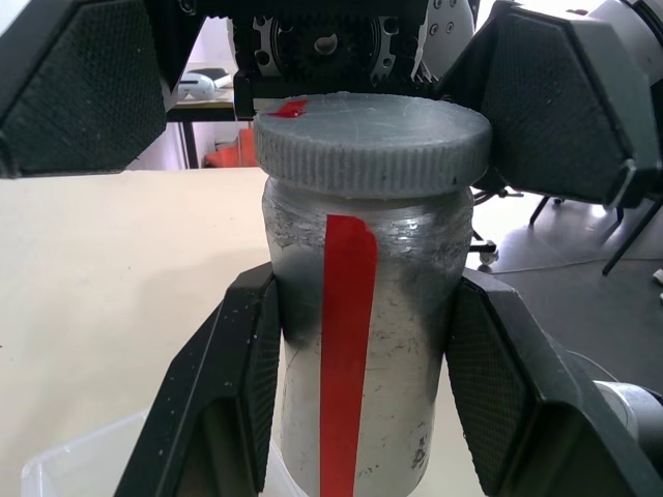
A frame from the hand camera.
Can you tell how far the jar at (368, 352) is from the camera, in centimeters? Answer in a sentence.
The jar at (368, 352) appears at a camera distance of 7.9 centimeters.
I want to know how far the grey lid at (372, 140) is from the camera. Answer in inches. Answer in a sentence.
Measured from the camera, the grey lid at (372, 140) is 2.5 inches away.
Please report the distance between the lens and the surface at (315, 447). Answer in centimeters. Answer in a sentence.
The surface at (315, 447) appears at a camera distance of 9.3 centimeters.
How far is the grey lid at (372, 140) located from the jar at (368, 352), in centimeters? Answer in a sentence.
The distance separating the grey lid at (372, 140) and the jar at (368, 352) is roughly 4.0 centimeters.
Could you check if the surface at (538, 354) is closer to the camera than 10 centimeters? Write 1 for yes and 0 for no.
1
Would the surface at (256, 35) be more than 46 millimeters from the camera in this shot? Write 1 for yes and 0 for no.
1
